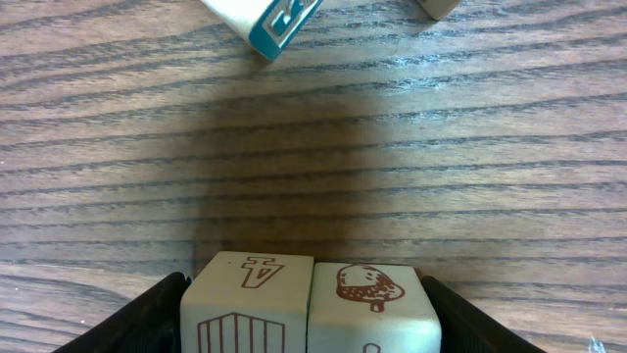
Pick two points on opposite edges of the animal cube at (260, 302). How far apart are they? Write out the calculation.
Physical span: about 3.0 cm
Opposite edges: (181, 302), (308, 302)
Span in pixels = 308 - 181 = 127 px
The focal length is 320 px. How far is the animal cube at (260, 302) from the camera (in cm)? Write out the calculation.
Distance = focal length * physical span / span in pixels = 320 * 3.0 / 127 = 7.6 cm
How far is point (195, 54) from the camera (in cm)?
9.3
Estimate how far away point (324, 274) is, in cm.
9.2
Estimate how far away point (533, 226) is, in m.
0.095
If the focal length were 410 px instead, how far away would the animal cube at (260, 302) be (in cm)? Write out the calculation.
Distance = focal length * physical span / span in pixels = 410 * 3.0 / 127 = 9.7 cm
